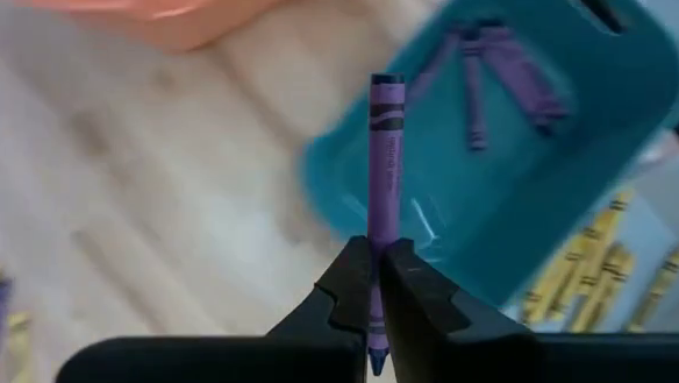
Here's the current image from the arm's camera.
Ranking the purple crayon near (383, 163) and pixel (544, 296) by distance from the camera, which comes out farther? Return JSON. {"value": "pixel (544, 296)"}
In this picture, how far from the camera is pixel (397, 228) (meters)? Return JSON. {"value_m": 0.100}
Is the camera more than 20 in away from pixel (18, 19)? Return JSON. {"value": false}
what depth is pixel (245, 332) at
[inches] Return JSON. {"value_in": 11.2}
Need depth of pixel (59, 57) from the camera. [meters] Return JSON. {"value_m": 0.273}
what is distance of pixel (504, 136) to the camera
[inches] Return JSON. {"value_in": 10.9}
